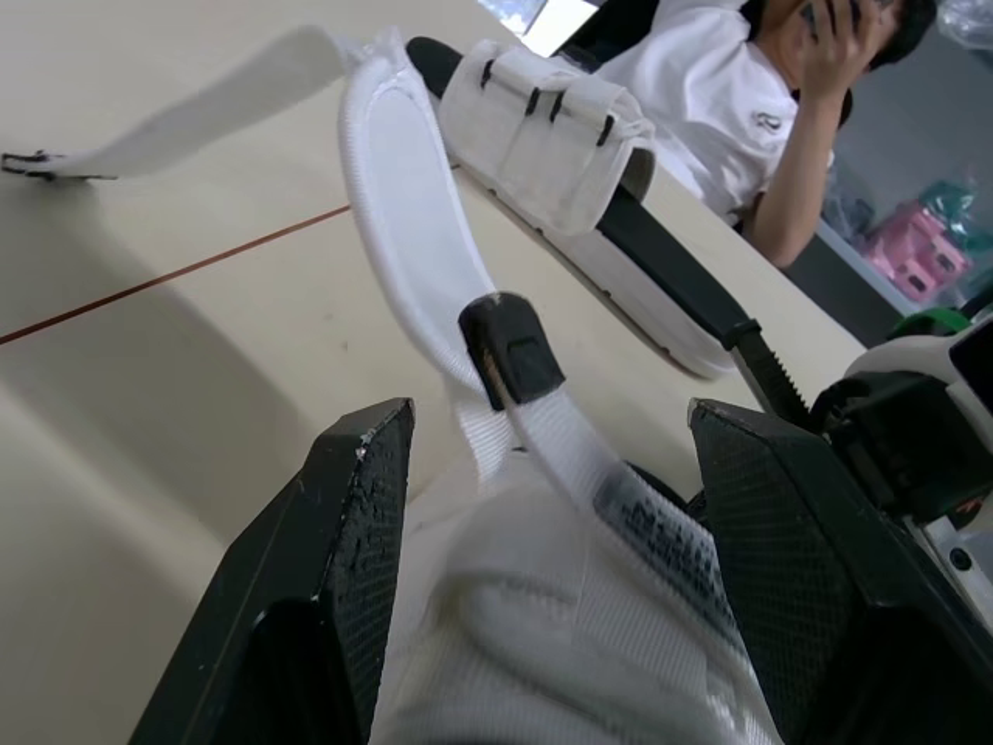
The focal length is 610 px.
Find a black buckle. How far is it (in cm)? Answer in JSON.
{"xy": [512, 356], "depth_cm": 9.6}
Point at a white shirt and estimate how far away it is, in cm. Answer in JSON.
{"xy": [719, 101], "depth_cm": 96.3}
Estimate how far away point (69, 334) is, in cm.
14.2
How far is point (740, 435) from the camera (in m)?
0.084
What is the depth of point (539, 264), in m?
0.309
